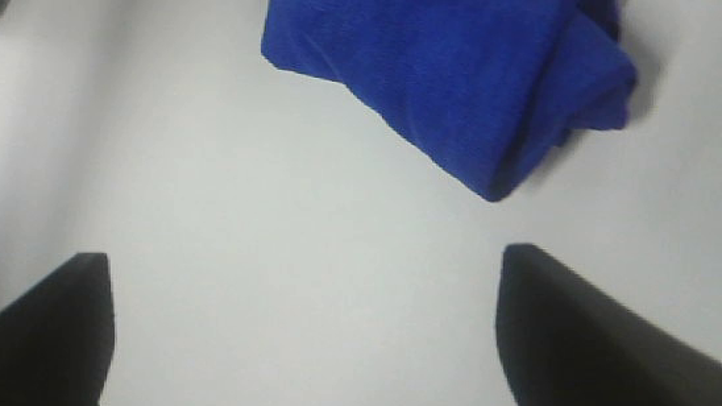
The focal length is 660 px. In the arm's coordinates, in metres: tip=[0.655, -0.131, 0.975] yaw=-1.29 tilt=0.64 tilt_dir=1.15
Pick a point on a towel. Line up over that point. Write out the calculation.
Towel: at (447, 30)
Where the gripper would land: (517, 204)
Error right in the picture ≈ -0.022 m
Error up in the picture ≈ 0.078 m
Picture right, in the arm's axes = (cos(yaw), sin(yaw)) = (cos(-1.29), sin(-1.29)) = (0.277, -0.961)
Picture up, in the arm's axes = (-sin(yaw), cos(yaw)) = (0.961, 0.277)
Move = error right × picture right + error up × picture up = -0.022 × (0.277, -0.961) + 0.078 × (0.961, 0.277) = (0.069, 0.043) m
Target = tip + move = (0.655, -0.131) + (0.069, 0.043) = (0.724, -0.088) m
Distance to move = √(0.069² + 0.043²) = 0.081 m
Already lined up (within 0.02 m)? 0.081 ≥ 0.02, so no
